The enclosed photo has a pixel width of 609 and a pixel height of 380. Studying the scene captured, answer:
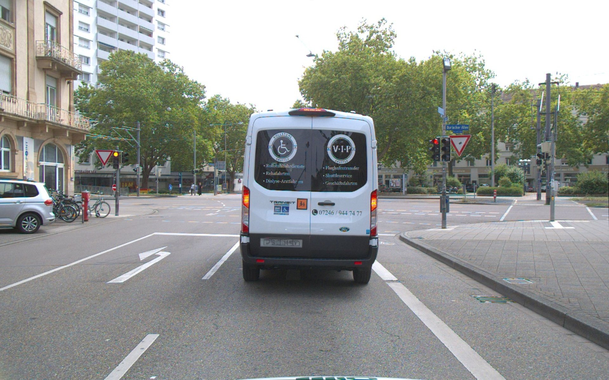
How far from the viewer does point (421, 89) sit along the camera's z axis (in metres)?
59.5

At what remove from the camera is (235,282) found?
7.97 metres

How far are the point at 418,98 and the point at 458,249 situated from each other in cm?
5042

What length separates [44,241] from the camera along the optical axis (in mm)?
14941

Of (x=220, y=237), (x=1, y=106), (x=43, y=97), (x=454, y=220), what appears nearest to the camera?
(x=220, y=237)

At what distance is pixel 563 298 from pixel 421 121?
173 feet

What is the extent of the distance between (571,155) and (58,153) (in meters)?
68.8

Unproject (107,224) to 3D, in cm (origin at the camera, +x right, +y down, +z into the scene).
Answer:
(-806, 144, 2044)

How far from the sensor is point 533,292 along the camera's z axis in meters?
6.95

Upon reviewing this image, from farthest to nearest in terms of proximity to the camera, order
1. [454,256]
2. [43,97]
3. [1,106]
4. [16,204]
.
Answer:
[43,97] → [1,106] → [16,204] → [454,256]

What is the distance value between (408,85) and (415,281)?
169 feet

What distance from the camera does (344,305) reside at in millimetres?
6620

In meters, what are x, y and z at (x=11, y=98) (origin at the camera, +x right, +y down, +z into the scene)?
(-15.53, -4.43, 26.72)

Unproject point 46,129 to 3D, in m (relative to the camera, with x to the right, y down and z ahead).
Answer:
(-14.53, -3.03, 28.30)

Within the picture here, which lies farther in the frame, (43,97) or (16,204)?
(43,97)

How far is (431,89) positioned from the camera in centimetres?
5837

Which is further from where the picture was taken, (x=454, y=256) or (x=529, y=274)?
(x=454, y=256)

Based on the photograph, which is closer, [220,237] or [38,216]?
[220,237]

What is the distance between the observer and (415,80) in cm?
5866

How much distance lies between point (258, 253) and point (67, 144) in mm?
29815

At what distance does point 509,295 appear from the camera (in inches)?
292

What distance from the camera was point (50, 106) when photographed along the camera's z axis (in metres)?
28.4

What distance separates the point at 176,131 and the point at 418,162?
36943 mm
